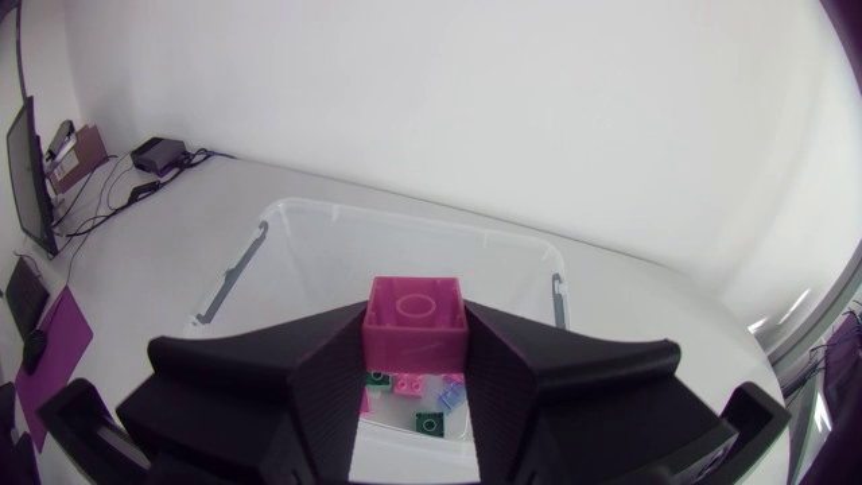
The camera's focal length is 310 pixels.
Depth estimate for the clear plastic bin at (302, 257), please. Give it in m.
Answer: ~0.321 meters.
